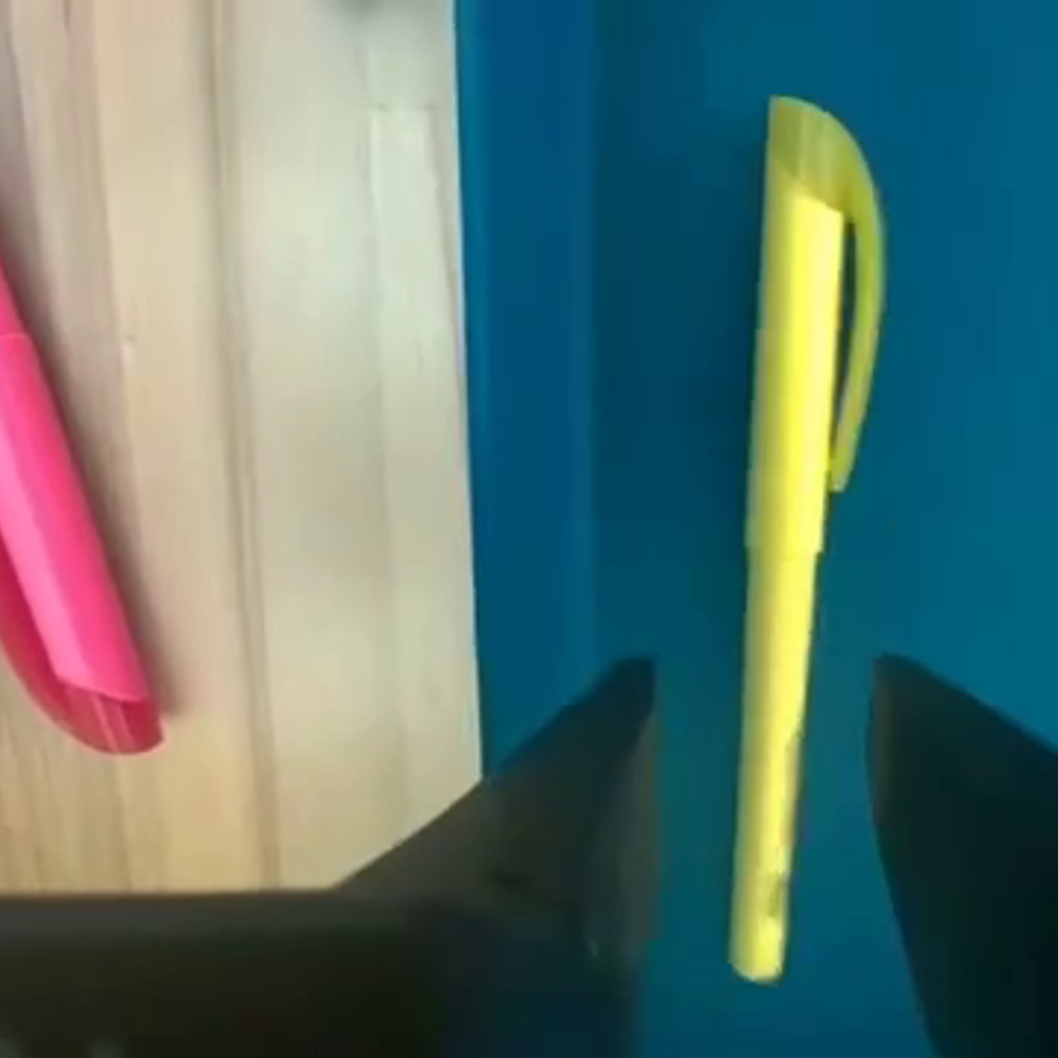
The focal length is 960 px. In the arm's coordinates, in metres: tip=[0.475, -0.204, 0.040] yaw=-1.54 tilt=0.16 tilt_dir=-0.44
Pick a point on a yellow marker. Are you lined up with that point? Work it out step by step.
Yellow marker: at (789, 530)
Where the gripper would land: (719, 589)
Offset right in the picture ≈ 0.009 m
Offset up in the picture ≈ 0.012 m
Picture right, in the arm's axes = (cos(yaw), sin(yaw)) = (cos(-1.54), sin(-1.54)) = (0.031, -1.000)
Picture up, in the arm's axes = (-sin(yaw), cos(yaw)) = (1.000, 0.031)
Move = offset right × picture right + offset up × picture up = 0.009 × (0.031, -1.000) + 0.012 × (1.000, 0.031) = (0.012, -0.009) m
New position = tip + move = (0.475, -0.204) + (0.012, -0.009) = (0.487, -0.213) m
Length of the move = √(0.012² + (-0.009)²) = 0.015 m
Lined up (within 0.02 m)? 0.015 < 0.02, so yes
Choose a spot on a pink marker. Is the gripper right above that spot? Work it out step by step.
Pink marker: at (4, 442)
Where the gripper would land: (719, 589)
Offset right in the picture ≈ -0.102 m
Offset up in the picture ≈ 0.026 m
Picture right, in the arm's axes = (cos(yaw), sin(yaw)) = (cos(-1.54), sin(-1.54)) = (0.031, -1.000)
Picture up, in the arm's axes = (-sin(yaw), cos(yaw)) = (1.000, 0.031)
Move = offset right × picture right + offset up × picture up = -0.102 × (0.031, -1.000) + 0.026 × (1.000, 0.031) = (0.023, 0.103) m
New position = tip + move = (0.475, -0.204) + (0.023, 0.103) = (0.498, -0.101) m
Length of the move = √(0.023² + 0.103²) = 0.106 m
Lined up (within 0.02 m)? 0.106 ≥ 0.02, so no
